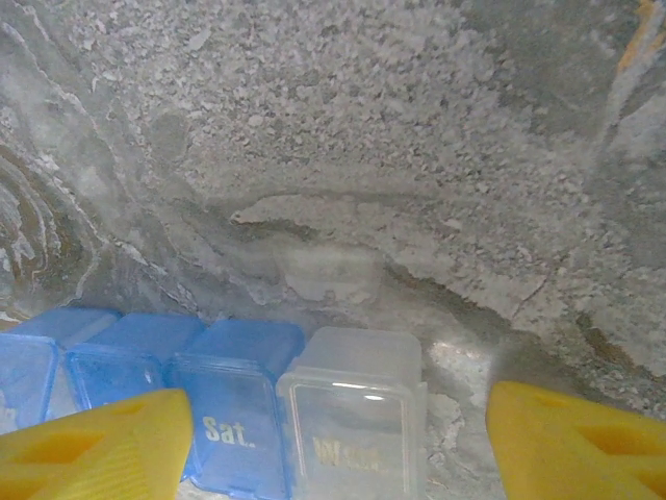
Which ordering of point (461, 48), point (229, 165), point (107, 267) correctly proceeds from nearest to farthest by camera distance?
1. point (461, 48)
2. point (229, 165)
3. point (107, 267)

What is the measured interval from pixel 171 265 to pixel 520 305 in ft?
0.287

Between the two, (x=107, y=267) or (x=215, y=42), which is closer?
(x=215, y=42)

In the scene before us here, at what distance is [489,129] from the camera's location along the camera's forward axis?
3.05 inches

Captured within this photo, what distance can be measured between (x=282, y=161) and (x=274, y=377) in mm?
47

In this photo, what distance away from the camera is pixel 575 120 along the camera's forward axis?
0.073m

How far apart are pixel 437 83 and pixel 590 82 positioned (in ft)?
0.086

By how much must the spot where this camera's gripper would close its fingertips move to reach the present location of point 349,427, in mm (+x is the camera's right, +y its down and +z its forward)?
(2, 0, -12)

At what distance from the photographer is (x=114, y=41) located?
0.092 meters

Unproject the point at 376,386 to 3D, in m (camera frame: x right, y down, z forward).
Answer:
(0.008, 0.026, 0.077)

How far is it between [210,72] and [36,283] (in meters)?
0.092

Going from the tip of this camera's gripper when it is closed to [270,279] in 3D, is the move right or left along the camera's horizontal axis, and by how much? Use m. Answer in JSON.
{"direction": "left", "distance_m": 0.017}

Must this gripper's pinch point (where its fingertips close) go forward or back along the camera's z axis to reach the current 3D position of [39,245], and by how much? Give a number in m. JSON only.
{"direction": "forward", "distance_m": 0.028}

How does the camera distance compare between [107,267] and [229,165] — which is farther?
[107,267]

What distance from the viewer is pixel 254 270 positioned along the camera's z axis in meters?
0.103

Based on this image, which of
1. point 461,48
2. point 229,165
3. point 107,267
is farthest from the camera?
point 107,267

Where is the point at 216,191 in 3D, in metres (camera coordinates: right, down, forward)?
(-0.028, -0.014, 0.098)

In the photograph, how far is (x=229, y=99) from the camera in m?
0.090

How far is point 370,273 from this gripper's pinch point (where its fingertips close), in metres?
0.031

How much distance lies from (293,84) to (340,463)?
0.262ft

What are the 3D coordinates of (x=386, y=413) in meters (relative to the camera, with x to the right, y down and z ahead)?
(0.010, 0.031, 0.078)

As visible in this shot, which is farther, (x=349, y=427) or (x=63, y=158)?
(x=63, y=158)

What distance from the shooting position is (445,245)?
0.286 feet

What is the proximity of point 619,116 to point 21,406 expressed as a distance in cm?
14.6

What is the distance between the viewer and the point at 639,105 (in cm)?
7.0

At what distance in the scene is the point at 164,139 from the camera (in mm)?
97

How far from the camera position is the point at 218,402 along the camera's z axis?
90 millimetres
